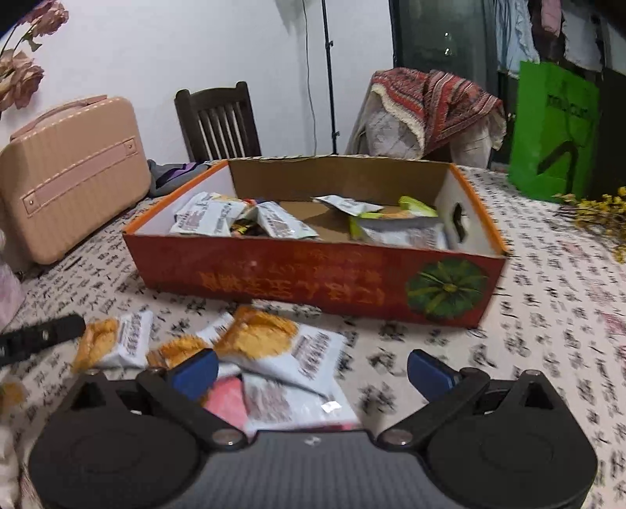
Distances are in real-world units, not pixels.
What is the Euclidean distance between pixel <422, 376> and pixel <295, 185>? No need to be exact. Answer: They're about 35 cm apart.
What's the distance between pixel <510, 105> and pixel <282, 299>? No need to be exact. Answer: I'd say 271 cm.
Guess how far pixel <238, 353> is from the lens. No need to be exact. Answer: Somewhere near 17 cm.
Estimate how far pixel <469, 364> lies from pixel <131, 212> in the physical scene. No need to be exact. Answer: It's about 59 cm.
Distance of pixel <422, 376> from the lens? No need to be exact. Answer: Roughly 11 cm from the viewpoint.
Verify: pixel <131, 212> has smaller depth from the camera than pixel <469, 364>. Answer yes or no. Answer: no
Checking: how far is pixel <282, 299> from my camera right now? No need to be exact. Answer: Roughly 23 cm from the viewpoint.
